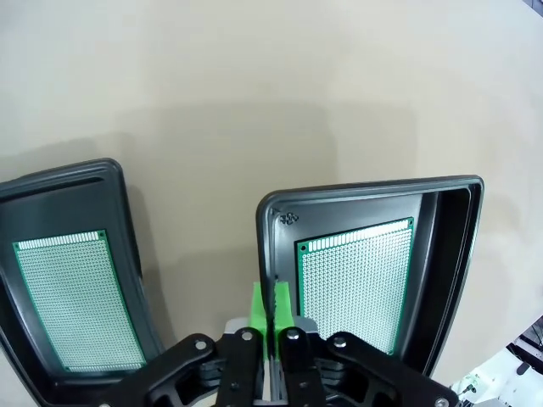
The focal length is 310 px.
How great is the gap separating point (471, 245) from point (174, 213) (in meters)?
0.19

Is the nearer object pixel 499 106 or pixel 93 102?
pixel 93 102

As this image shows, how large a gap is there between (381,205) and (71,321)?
0.23 metres

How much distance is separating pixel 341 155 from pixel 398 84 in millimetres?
81

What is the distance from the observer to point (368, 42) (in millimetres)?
207

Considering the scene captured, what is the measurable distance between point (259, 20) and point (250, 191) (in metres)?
0.12

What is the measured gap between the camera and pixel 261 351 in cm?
10.1

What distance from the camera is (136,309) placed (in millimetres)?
199

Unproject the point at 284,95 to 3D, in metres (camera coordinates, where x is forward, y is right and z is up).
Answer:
(0.199, 0.009, 0.076)

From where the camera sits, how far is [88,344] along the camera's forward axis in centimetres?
19.5

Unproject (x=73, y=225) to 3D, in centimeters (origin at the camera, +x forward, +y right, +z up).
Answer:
(17.4, -13.2, -1.2)

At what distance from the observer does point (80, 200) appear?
17.2 centimetres

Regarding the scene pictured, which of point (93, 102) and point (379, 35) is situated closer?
point (93, 102)

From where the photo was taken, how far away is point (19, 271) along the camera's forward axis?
0.546ft

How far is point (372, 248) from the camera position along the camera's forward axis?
0.16 metres

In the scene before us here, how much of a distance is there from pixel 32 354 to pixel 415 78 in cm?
39.9

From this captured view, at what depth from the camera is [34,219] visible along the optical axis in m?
0.16

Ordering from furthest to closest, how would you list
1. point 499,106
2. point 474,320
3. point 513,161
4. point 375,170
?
1. point 474,320
2. point 513,161
3. point 499,106
4. point 375,170

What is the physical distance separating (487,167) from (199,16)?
31.6cm

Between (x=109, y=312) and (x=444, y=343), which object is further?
(x=109, y=312)

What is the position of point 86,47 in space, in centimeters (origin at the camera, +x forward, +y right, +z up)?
(15.3, -12.0, 10.4)

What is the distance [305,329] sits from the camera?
113 millimetres

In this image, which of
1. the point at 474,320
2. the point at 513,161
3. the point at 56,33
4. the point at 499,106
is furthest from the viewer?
the point at 474,320
